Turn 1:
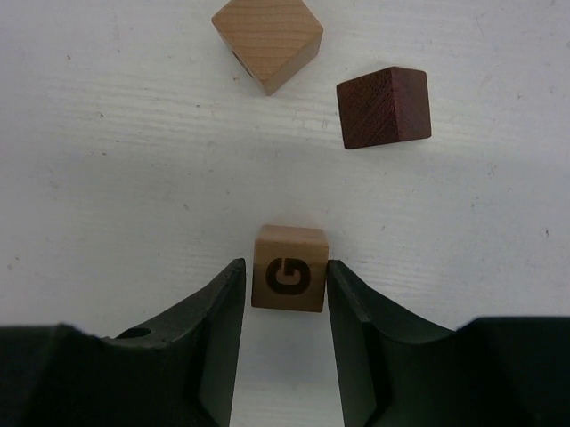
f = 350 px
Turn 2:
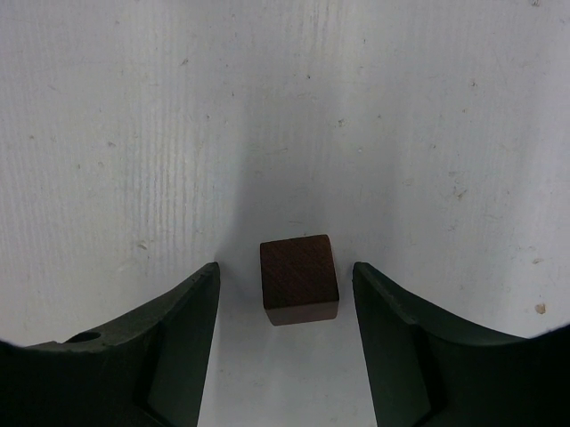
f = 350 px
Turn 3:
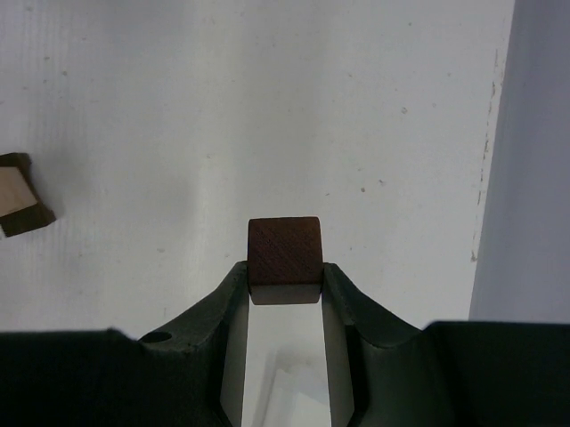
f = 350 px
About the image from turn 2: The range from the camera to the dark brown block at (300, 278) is 13.8 centimeters.
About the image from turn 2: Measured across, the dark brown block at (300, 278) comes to 2.9 centimeters.
